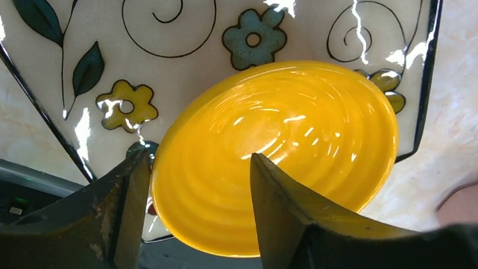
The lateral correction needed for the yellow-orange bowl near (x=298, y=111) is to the right.
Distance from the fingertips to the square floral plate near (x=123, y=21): 3.0 inches.
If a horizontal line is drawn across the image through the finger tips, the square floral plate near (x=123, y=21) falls above it.
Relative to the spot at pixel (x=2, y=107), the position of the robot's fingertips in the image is lower.
